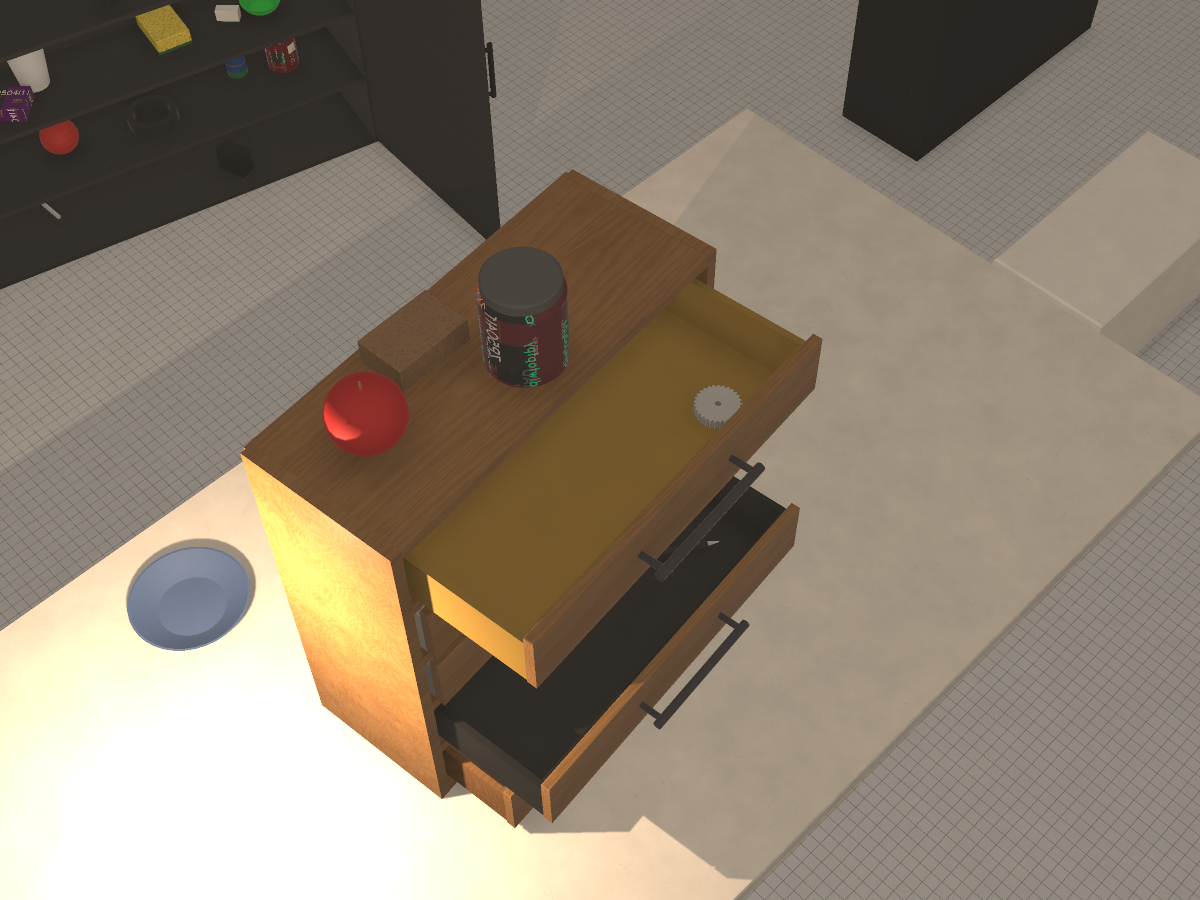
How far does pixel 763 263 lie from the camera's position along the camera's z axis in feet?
7.803

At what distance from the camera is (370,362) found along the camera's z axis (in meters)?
1.574

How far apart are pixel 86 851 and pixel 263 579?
405 millimetres

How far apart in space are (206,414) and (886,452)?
144.0 centimetres

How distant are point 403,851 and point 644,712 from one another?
328 millimetres

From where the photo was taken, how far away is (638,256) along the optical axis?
1674mm

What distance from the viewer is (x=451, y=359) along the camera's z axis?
1.590 m

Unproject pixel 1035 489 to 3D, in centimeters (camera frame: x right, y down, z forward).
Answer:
(59.0, 5.4, 212.0)

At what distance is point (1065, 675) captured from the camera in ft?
8.717

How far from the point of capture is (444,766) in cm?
181.2

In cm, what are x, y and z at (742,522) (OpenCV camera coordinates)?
(17.8, 9.0, 195.0)

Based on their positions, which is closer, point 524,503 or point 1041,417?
point 524,503

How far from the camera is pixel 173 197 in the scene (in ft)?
11.039

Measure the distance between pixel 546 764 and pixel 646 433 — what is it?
0.399 metres

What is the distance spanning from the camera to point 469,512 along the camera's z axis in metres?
1.596

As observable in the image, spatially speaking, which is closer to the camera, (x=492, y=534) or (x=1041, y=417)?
(x=492, y=534)

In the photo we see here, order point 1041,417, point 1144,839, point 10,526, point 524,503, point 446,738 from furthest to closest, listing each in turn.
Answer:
1. point 10,526
2. point 1144,839
3. point 1041,417
4. point 446,738
5. point 524,503
